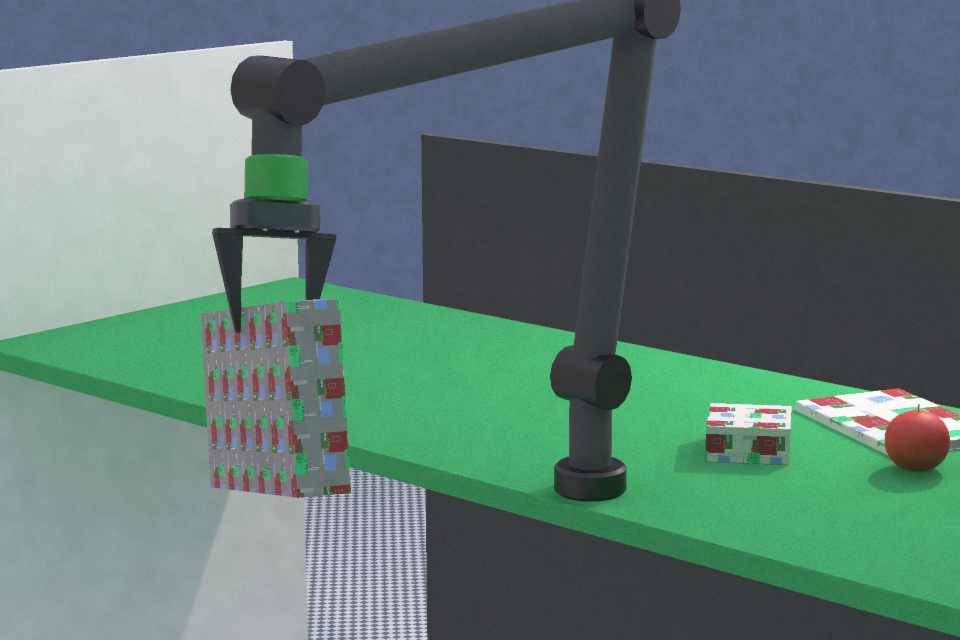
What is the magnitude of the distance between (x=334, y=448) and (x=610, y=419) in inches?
22.94

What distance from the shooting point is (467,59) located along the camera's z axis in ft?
7.424

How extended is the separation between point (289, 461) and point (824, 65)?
4.235m

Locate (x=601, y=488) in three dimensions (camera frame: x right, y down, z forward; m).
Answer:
(0.145, 0.201, 2.481)

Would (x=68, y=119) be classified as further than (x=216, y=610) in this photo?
No

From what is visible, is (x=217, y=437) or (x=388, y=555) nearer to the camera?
(x=217, y=437)

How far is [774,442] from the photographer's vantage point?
2.621 metres

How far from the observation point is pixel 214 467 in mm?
2226

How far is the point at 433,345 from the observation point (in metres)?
3.250

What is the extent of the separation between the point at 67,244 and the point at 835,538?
1.523 m

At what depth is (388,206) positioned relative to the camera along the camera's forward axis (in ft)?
19.177

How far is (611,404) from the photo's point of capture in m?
2.472

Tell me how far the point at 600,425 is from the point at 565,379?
2.74 inches

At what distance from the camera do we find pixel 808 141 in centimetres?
601.4

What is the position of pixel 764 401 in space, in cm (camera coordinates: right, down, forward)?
(40.0, 11.5, 292.0)

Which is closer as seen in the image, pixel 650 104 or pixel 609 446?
pixel 609 446

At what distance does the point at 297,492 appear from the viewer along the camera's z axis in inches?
77.87

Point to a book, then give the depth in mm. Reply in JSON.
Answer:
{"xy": [873, 414], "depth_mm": 2802}
